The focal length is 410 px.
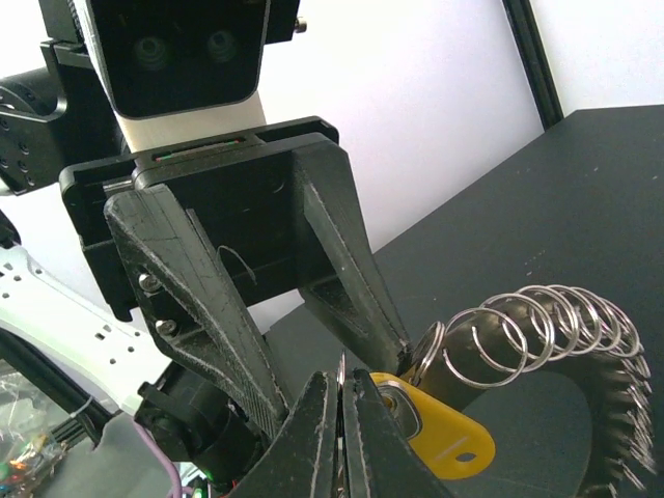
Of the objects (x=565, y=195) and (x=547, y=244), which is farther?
(x=565, y=195)

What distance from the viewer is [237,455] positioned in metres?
0.410

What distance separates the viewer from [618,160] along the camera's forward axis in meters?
0.558

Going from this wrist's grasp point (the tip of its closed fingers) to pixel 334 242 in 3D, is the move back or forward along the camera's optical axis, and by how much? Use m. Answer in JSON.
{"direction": "forward", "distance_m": 0.026}

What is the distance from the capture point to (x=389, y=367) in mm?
111

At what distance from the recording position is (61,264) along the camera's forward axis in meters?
0.634

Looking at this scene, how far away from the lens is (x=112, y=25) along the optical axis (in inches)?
3.75

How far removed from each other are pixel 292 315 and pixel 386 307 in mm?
585

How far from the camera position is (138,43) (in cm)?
10.2

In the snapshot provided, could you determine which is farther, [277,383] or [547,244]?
[547,244]

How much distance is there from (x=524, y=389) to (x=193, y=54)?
0.364 m

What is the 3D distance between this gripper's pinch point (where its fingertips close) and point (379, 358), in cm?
2.3

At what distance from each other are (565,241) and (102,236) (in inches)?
19.60

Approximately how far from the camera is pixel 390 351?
0.108m

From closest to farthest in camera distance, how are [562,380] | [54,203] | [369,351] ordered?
1. [369,351]
2. [562,380]
3. [54,203]

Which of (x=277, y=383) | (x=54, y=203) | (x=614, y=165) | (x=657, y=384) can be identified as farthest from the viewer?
(x=54, y=203)

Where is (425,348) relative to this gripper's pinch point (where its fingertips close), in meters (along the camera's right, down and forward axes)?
(0.024, -0.006, 0.016)

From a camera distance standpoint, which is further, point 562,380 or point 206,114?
point 562,380

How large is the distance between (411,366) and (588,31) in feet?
2.548

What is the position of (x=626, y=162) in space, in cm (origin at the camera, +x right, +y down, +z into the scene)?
(40.5, -11.9, 54.5)

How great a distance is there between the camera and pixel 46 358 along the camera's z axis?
0.644 m

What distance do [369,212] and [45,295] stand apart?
525 millimetres

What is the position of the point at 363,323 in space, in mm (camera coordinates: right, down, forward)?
(10, 21, 115)

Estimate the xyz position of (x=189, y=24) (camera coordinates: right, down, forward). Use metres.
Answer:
(-0.035, -0.058, 0.103)

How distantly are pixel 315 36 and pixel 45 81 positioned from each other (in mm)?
521

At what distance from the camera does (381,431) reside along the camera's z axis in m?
0.067

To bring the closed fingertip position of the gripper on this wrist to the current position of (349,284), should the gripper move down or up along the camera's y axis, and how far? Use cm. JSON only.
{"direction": "up", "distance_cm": 2.3}
